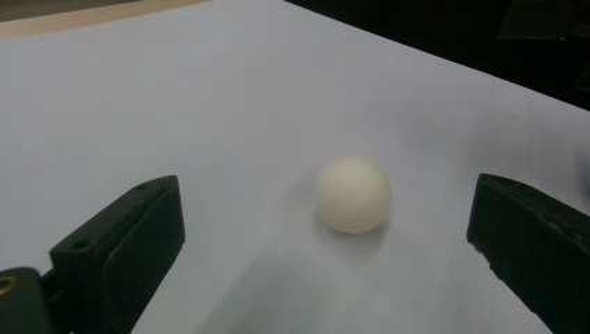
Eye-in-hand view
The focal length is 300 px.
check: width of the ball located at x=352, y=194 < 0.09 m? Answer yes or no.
yes

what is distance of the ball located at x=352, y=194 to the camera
14.2 cm

